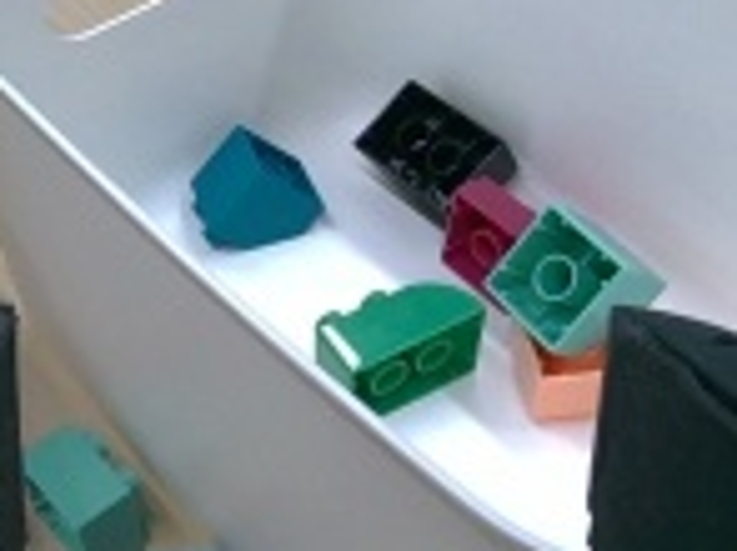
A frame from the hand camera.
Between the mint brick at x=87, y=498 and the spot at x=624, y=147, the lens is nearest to the mint brick at x=87, y=498.
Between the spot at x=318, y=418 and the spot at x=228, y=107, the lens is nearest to the spot at x=318, y=418.
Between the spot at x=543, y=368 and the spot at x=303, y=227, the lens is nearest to the spot at x=543, y=368.
